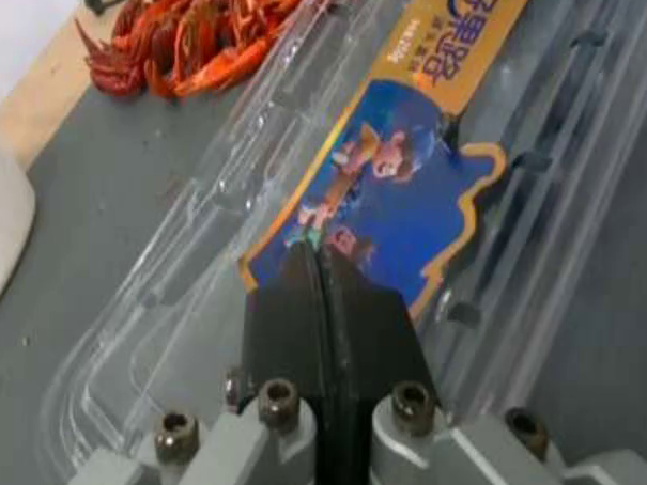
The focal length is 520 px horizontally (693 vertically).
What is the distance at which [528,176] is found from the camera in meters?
0.160

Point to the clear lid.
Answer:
(601,97)

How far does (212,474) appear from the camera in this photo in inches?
2.88

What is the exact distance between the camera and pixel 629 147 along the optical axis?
0.151m

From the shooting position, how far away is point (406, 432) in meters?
0.089

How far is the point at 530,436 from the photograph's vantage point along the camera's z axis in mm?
88

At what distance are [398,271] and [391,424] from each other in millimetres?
59

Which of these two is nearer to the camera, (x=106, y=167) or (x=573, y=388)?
(x=573, y=388)

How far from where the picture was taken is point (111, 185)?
1.054 ft

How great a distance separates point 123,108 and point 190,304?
0.224m

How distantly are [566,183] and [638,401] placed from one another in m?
0.054

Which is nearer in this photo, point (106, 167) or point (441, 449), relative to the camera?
point (441, 449)

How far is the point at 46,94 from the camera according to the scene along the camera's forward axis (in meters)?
0.572

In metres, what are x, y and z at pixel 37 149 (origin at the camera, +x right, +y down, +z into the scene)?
(-0.266, -0.065, 0.460)

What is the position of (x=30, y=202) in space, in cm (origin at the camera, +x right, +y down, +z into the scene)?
(-21.7, -2.2, 36.5)

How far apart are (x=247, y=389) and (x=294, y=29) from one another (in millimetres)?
219

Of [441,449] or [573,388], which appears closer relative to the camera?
[441,449]

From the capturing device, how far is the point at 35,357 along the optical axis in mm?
256
